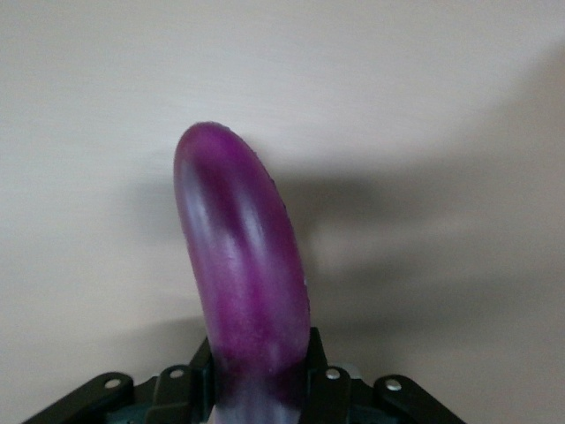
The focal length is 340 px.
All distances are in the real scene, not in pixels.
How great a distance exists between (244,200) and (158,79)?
0.077m

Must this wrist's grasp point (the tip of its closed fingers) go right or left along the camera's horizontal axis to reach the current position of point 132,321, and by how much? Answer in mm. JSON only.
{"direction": "left", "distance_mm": 64}

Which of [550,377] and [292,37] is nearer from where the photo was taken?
[292,37]

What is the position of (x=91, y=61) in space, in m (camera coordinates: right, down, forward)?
(-0.085, -0.068, 0.149)

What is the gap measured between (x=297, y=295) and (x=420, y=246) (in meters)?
0.072

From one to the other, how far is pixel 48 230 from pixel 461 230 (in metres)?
0.194

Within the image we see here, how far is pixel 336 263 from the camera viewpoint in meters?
0.164

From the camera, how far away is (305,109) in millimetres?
153

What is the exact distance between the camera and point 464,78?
0.495ft

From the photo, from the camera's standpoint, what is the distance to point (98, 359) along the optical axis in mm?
170

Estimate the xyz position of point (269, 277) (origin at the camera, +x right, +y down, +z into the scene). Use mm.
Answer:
(-5, 21, 117)

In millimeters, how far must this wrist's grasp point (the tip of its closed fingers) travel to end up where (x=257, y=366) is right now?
46

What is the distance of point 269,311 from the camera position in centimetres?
11.8

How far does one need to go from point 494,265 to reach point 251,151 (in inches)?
5.03

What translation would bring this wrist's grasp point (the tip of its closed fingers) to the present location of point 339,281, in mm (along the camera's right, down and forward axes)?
(36, -31, 1)

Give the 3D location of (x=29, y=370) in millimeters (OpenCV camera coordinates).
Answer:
(-128, 77, 170)

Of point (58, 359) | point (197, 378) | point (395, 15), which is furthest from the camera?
point (58, 359)

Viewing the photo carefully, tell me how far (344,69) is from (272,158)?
0.165ft

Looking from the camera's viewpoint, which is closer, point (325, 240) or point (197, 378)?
point (197, 378)

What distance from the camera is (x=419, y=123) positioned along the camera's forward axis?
0.154 metres

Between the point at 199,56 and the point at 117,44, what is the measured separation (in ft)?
0.118

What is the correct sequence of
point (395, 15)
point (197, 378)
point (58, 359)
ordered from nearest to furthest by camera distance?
point (197, 378) < point (395, 15) < point (58, 359)

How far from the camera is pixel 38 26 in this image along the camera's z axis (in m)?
0.146

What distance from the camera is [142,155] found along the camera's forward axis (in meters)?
0.155

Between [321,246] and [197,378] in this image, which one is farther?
[321,246]

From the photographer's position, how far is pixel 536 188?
15.7cm

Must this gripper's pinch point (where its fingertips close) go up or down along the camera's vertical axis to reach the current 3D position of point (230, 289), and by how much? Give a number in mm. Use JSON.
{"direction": "up", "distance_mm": 37}
